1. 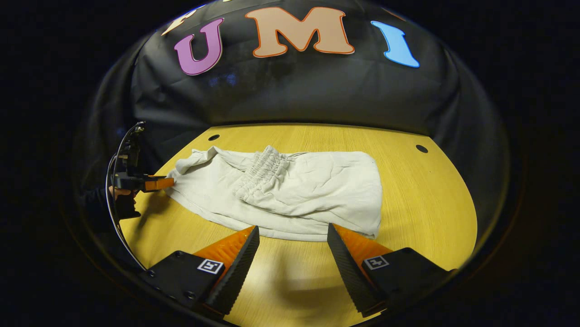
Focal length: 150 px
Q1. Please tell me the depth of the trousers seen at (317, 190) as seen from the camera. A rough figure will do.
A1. roughly 10 in

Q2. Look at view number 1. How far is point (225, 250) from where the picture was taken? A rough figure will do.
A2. roughly 4 in

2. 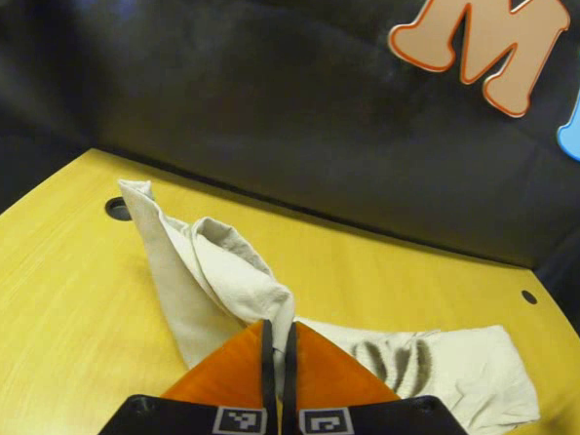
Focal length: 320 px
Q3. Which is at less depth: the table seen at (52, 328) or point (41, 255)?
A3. the table seen at (52, 328)

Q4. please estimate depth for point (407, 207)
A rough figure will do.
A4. roughly 20 in

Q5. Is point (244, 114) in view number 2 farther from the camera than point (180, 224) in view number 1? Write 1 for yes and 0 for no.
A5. 1

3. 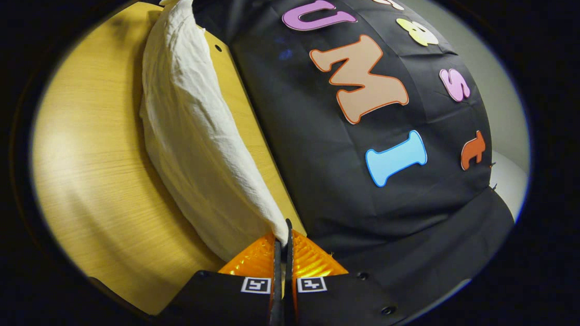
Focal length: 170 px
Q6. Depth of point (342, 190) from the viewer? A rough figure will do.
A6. roughly 25 in

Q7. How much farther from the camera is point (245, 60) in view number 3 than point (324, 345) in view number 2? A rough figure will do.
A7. 19 in

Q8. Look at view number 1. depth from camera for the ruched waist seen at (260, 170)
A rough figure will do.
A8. roughly 11 in

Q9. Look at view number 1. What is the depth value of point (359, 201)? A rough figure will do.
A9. roughly 9 in

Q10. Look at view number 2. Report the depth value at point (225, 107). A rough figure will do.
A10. roughly 15 in

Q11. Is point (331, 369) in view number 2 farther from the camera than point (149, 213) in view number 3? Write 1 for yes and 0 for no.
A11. 0

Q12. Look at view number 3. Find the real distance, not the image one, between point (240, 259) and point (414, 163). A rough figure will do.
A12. roughly 29 in

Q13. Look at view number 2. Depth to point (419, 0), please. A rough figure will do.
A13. roughly 11 in

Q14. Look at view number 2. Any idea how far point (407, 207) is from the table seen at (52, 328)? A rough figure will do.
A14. roughly 21 in

